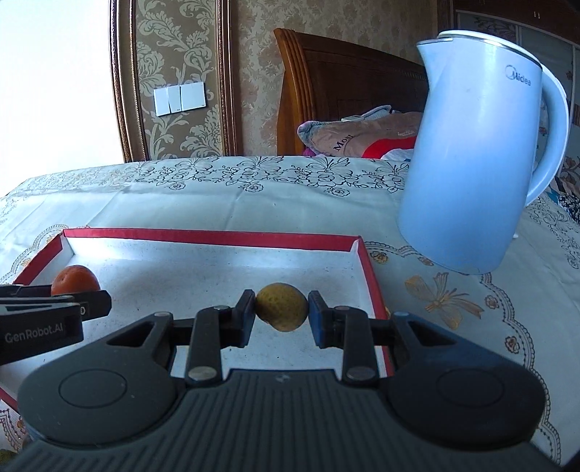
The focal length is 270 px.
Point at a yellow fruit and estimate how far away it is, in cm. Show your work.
Location: (281, 305)
Endpoints: (269, 324), (294, 287)
Span in the image = sqrt((294 - 269)^2 + (324 - 287)^2) = 45 px
Actual span: about 2.2 cm
Distance from the camera = focal length * actual span / span in the image = 270 * 2.2 / 45 = 13.2 cm
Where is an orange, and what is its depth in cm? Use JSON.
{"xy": [75, 279], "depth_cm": 15.0}
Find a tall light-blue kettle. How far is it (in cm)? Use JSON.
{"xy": [472, 180], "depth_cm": 20.2}
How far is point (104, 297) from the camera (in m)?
0.157
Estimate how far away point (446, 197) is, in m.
0.225
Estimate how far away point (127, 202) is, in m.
0.355
